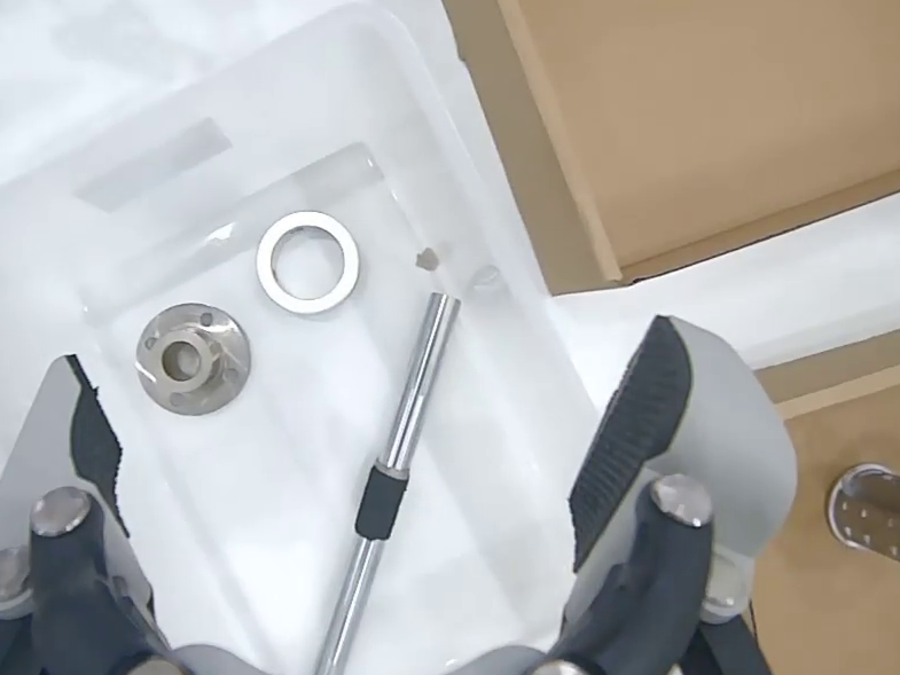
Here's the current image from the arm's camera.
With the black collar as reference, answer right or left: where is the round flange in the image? left
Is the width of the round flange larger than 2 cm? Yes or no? yes
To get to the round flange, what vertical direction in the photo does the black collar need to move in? up
